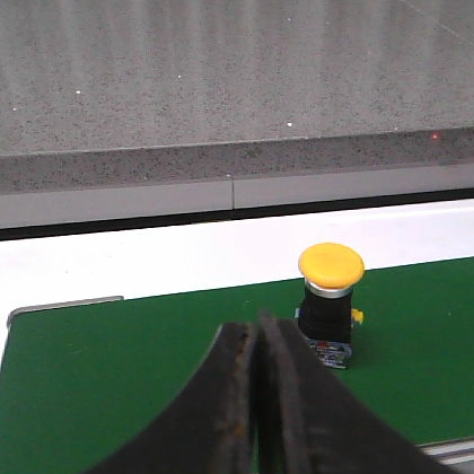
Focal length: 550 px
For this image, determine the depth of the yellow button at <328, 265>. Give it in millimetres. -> 303 millimetres
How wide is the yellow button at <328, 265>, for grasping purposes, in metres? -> 0.035 metres
